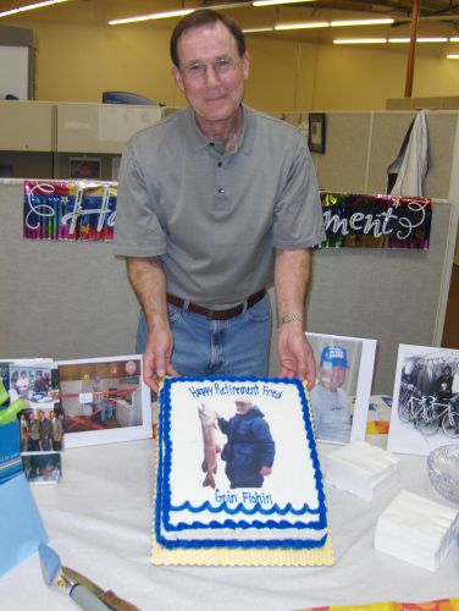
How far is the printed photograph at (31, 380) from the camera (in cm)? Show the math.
Endpoints: (9, 383), (58, 383)
Real size ~ 8.0 cm
Size in pixels = 58 - 9 = 49 px
Focal length ~ 620 px
Distance = focal length * real size / size in pixels = 620 * 8.0 / 49 = 101.2 cm
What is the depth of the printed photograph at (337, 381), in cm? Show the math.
Endpoints: (342, 336), (331, 442)
Real size ~ 19.2 cm
Size in pixels = sqrt((342 - 331)**2 + (442 - 336)**2) = 107 px
Distance = focal length * real size / size in pixels = 620 * 19.2 / 107 = 111.3 cm
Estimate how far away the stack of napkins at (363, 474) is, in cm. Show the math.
Endpoints: (321, 462), (399, 462)
Real size ~ 12.3 cm
Size in pixels = 399 - 321 = 78 px
Distance = focal length * real size / size in pixels = 620 * 12.3 / 78 = 97.8 cm
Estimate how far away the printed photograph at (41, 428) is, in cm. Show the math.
Endpoints: (41, 407), (41, 452)
Real size ~ 7.1 cm
Size in pixels = 452 - 407 = 45 px
Distance = focal length * real size / size in pixels = 620 * 7.1 / 45 = 97.8 cm
